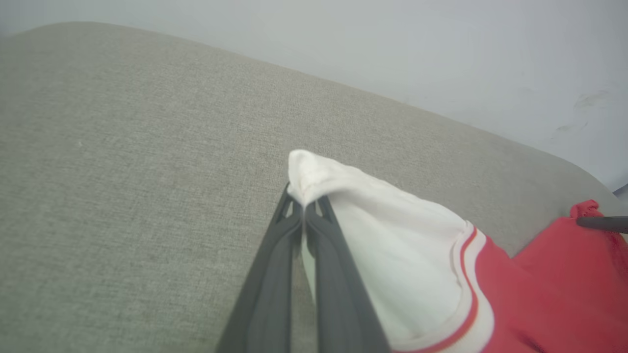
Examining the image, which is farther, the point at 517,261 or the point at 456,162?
the point at 456,162

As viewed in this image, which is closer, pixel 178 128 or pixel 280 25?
pixel 178 128

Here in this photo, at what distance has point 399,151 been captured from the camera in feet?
0.936

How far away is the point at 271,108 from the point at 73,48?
0.787 feet

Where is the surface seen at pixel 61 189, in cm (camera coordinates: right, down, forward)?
(-16.1, 1.4, 14.8)

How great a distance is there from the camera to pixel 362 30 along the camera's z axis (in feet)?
1.617

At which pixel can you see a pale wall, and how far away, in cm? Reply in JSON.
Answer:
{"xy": [441, 48], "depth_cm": 51.5}

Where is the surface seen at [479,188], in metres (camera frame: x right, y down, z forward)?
(0.197, 0.023, 0.282)

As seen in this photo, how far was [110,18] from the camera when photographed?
48.5 cm

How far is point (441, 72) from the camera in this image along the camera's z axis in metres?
0.551

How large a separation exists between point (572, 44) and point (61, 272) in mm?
863

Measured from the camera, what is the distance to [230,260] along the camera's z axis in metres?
0.150

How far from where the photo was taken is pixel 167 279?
13.3cm

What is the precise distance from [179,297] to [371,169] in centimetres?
19.0

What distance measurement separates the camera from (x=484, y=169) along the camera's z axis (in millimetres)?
318

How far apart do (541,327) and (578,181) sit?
0.359 m

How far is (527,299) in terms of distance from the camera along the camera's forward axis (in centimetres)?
19.5

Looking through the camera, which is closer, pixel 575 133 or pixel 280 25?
pixel 280 25
